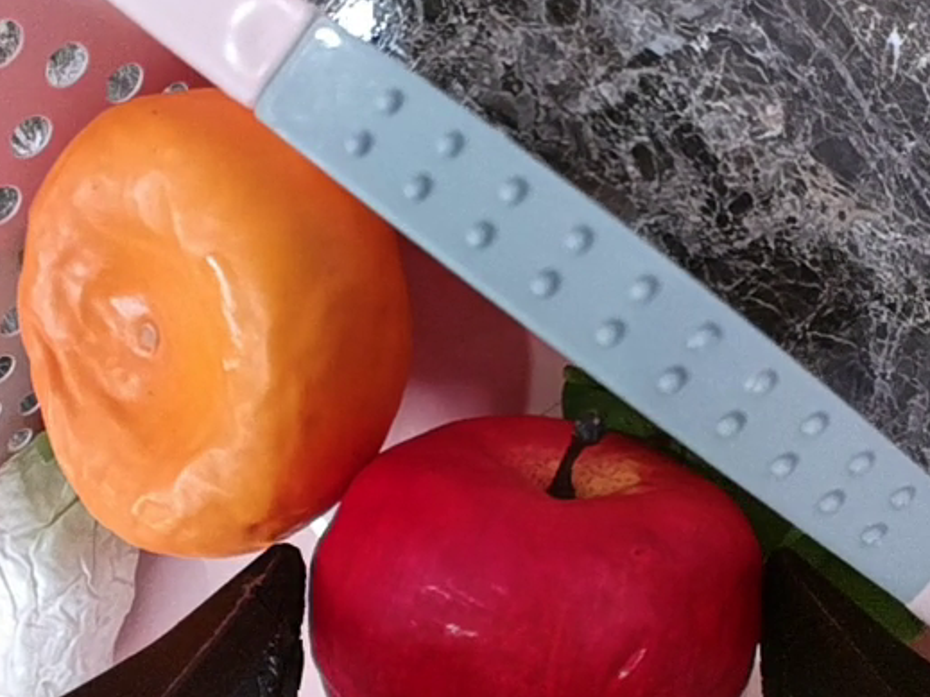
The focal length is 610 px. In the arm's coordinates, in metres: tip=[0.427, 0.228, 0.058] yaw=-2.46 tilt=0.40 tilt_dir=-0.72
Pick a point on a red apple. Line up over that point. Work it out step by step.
Red apple: pixel (531, 561)
Where the gripper would land: (532, 586)
Offset right in the picture ~ 0.002 m
Offset up in the picture ~ 0.018 m
Picture right, in the arm's axes = (cos(yaw), sin(yaw)) = (cos(-2.46), sin(-2.46)) = (-0.777, -0.630)
Picture up, in the arm's axes = (-sin(yaw), cos(yaw)) = (0.630, -0.777)
Move = offset right * picture right + offset up * picture up = 0.002 * (-0.777, -0.630) + 0.018 * (0.630, -0.777) = (0.010, -0.015) m
New position = tip + move = (0.427, 0.228) + (0.010, -0.015) = (0.437, 0.213) m
Length of the move = sqrt(0.010**2 + (-0.015)**2) = 0.018 m
Already lined up (within 0.02 m)? 0.018 < 0.02, so yes
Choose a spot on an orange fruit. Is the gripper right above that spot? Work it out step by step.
Orange fruit: pixel (206, 319)
Where the gripper would land: (532, 586)
Offset right in the picture ~ -0.043 m
Offset up in the picture ~ 0.047 m
Picture right, in the arm's axes = (cos(yaw), sin(yaw)) = (cos(-2.46), sin(-2.46)) = (-0.777, -0.630)
Picture up, in the arm's axes = (-sin(yaw), cos(yaw)) = (0.630, -0.777)
Move = offset right * picture right + offset up * picture up = -0.043 * (-0.777, -0.630) + 0.047 * (0.630, -0.777) = (0.063, -0.009) m
New position = tip + move = (0.427, 0.228) + (0.063, -0.009) = (0.490, 0.219) m
Length of the move = sqrt(0.063**2 + (-0.009)**2) = 0.064 m
Lined up (within 0.02 m)? 0.064 >= 0.02, so no
